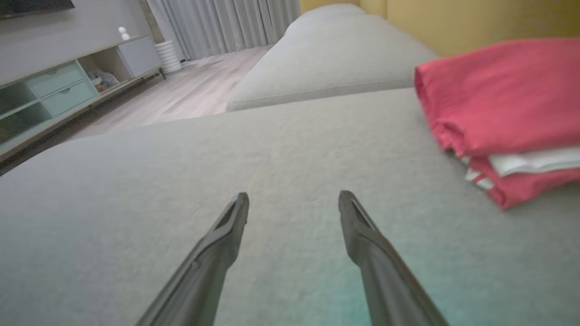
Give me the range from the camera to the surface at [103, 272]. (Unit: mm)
Its depth is about 158 millimetres.
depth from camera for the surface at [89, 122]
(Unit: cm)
Roughly 189.3 centimetres from the viewpoint.
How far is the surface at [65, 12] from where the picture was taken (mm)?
1876 millimetres, roughly.
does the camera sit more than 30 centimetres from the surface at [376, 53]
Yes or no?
yes
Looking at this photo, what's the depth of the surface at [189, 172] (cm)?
Maybe 22.9 centimetres.
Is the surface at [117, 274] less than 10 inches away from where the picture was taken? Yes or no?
yes
